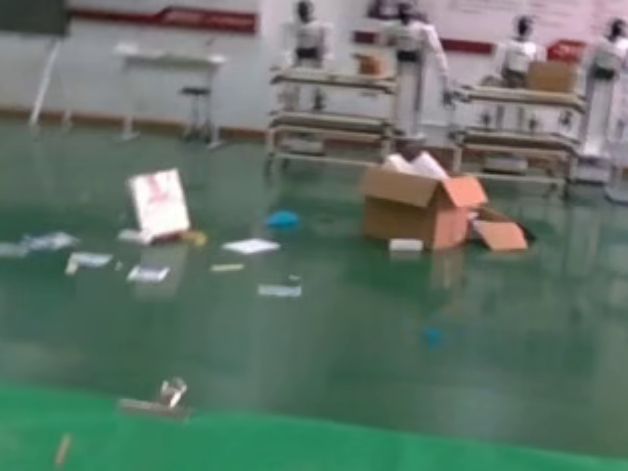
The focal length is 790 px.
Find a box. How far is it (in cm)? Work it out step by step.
Position in the image: (408, 207)
Opposite edges: (363, 203), (469, 215)
Size in pixels = √((469 − 363)² + (215 − 203)²) = 107 px
True size ≈ 59.9 cm
Depth = focal length × true size / size in pixels = 790 × 59.9 / 107 = 442.3 cm
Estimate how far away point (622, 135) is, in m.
5.583
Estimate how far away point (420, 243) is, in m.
4.313
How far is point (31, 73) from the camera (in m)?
6.187
